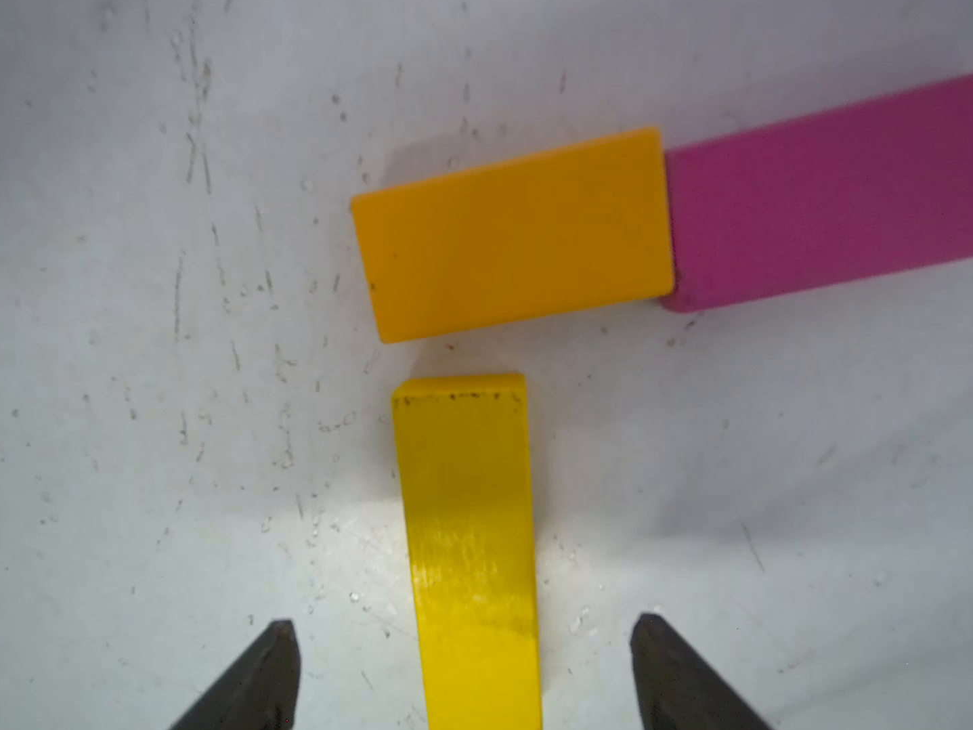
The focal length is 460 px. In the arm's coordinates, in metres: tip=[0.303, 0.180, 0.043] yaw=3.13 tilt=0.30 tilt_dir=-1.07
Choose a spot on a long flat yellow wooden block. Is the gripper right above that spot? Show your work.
Long flat yellow wooden block: pixel (470, 561)
Going straight down, the gripper lands at: (473, 597)
Gap right in the picture ~ 0.000 m
Gap up in the picture ~ 0.009 m
Picture right, in the arm's axes = (cos(yaw), sin(yaw)) = (cos(3.13), sin(3.13)) = (-1.000, 0.012)
Picture up, in the arm's axes = (-sin(yaw), cos(yaw)) = (-0.012, -1.000)
Move = gap right * picture right + gap up * picture up = 0.000 * (-1.000, 0.012) + 0.009 * (-0.012, -1.000) = (0.000, -0.009) m
Target = tip + move = (0.303, 0.180) + (0.000, -0.009) = (0.303, 0.171) m
Length of the move = sqrt(0.000**2 + (-0.009)**2) = 0.009 m
Lined up (within 0.02 m)? 0.009 < 0.02, so yes
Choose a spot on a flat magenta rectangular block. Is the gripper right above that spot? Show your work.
Flat magenta rectangular block: pixel (852, 186)
Going straight down, the gripper lands at: (473, 597)
Gap right in the picture ~ 0.067 m
Gap up in the picture ~ 0.086 m
Picture right, in the arm's axes = (cos(yaw), sin(yaw)) = (cos(3.13), sin(3.13)) = (-1.000, 0.012)
Picture up, in the arm's axes = (-sin(yaw), cos(yaw)) = (-0.012, -1.000)
Move = gap right * picture right + gap up * picture up = 0.067 * (-1.000, 0.012) + 0.086 * (-0.012, -1.000) = (-0.068, -0.085) m
Target = tip + move = (0.303, 0.180) + (-0.068, -0.085) = (0.235, 0.095) m
Length of the move = sqrt((-0.068)**2 + (-0.085)**2) = 0.109 m
Lined up (within 0.02 m)? 0.109 >= 0.02, so no
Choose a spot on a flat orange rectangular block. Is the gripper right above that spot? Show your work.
Flat orange rectangular block: pixel (513, 235)
Going straight down, the gripper lands at: (473, 597)
Gap right in the picture ~ 0.008 m
Gap up in the picture ~ 0.078 m
Picture right, in the arm's axes = (cos(yaw), sin(yaw)) = (cos(3.13), sin(3.13)) = (-1.000, 0.012)
Picture up, in the arm's axes = (-sin(yaw), cos(yaw)) = (-0.012, -1.000)
Move = gap right * picture right + gap up * picture up = 0.008 * (-1.000, 0.012) + 0.078 * (-0.012, -1.000) = (-0.009, -0.078) m
Target = tip + move = (0.303, 0.180) + (-0.009, -0.078) = (0.294, 0.102) m
Length of the move = sqrt((-0.009)**2 + (-0.078)**2) = 0.079 m
Lined up (within 0.02 m)? 0.079 >= 0.02, so no
